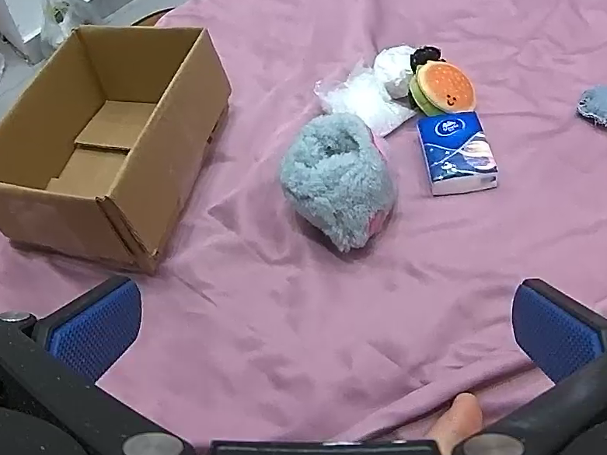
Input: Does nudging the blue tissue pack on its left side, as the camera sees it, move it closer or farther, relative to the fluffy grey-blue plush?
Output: Farther
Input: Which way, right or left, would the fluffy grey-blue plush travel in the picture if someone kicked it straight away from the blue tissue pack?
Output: Left
